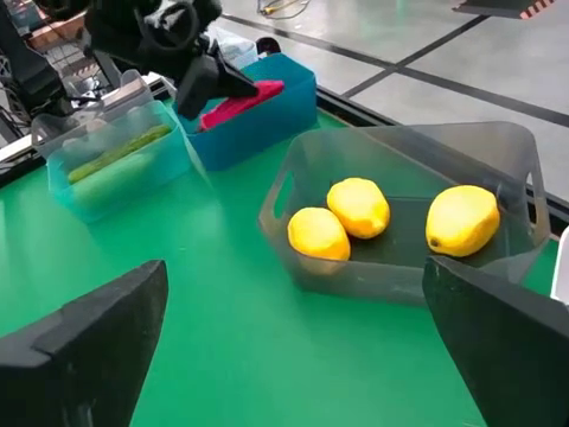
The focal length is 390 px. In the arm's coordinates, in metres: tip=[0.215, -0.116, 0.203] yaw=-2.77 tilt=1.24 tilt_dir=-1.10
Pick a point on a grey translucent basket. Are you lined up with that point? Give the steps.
Grey translucent basket: at (491, 141)
Spot straight below the gripper: below the picture
Error right in the picture: about 0.157 m
Error up in the picture: about 0.213 m
Picture right, in the arm's axes = (cos(yaw), sin(yaw)) = (cos(-2.77), sin(-2.77)) = (-0.932, -0.363)
Picture up, in the arm's axes = (-sin(yaw), cos(yaw)) = (0.363, -0.932)
Move = error right * picture right + error up * picture up = 0.157 * (-0.932, -0.363) + 0.213 * (0.363, -0.932) = (-0.069, -0.256) m
Target = tip + move = (0.215, -0.116) + (-0.069, -0.256) = (0.146, -0.372) m
Distance to move = sqrt((-0.069)^2 + (-0.256)^2) = 0.265 m
Lined up (within 0.02 m)? 0.265 >= 0.02, so no
